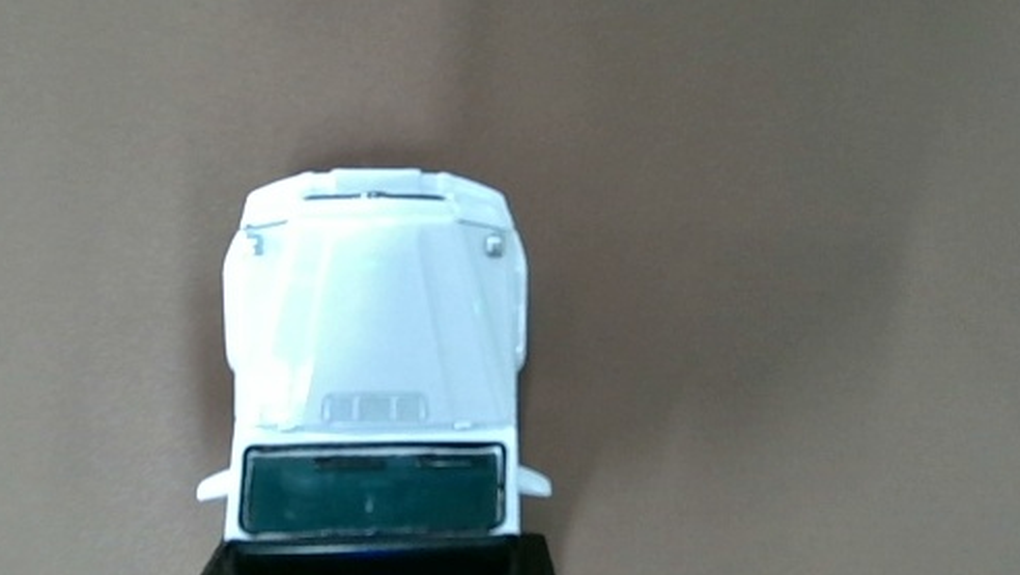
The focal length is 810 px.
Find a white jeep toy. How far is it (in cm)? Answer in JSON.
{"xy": [376, 281], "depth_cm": 13.2}
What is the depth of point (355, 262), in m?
0.132
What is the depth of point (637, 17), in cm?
15.3
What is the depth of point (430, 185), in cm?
13.9
